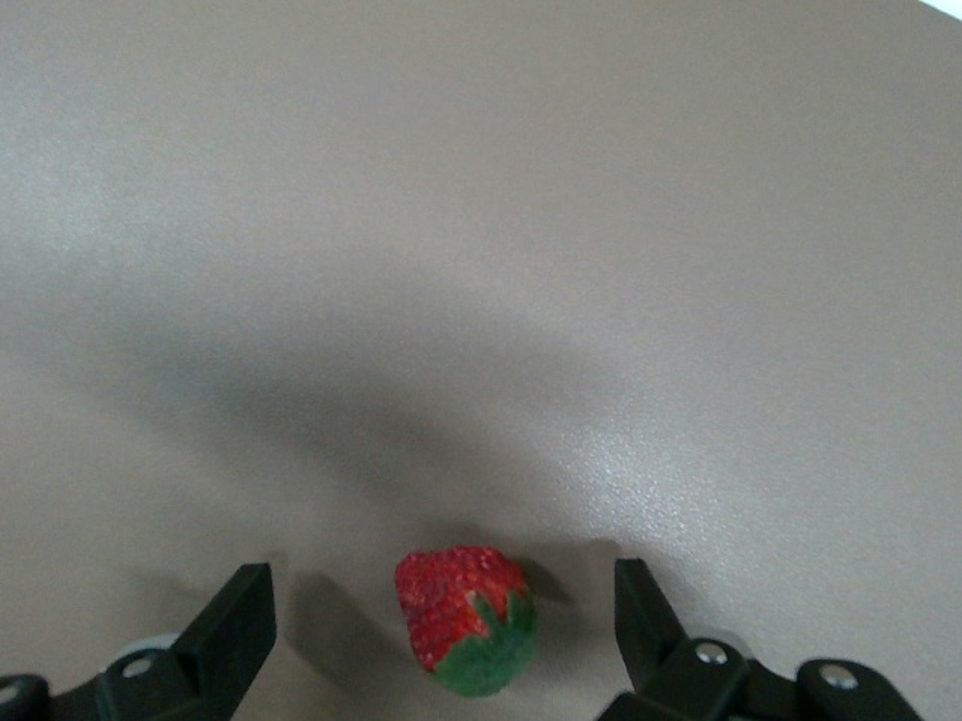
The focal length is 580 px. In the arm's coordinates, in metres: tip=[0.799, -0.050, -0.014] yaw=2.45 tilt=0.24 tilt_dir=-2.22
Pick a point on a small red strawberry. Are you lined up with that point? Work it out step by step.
Small red strawberry: pixel (466, 597)
Where the gripper would land: (446, 574)
Offset right in the image ≈ 0.007 m
Offset up in the image ≈ 0.003 m
Image right, in the arm's axes = (cos(yaw), sin(yaw)) = (cos(2.45), sin(2.45)) = (-0.770, 0.638)
Image up, in the arm's axes = (-sin(yaw), cos(yaw)) = (-0.638, -0.770)
Move = offset right × image right + offset up × image up = 0.007 × (-0.770, 0.638) + 0.003 × (-0.638, -0.770) = (-0.007, 0.002) m
New position = tip + move = (0.799, -0.050) + (-0.007, 0.002) = (0.792, -0.048) m
Length of the move = √((-0.007)² + 0.002²) = 0.007 m
Lined up (within 0.02 m)? 0.007 < 0.02, so yes
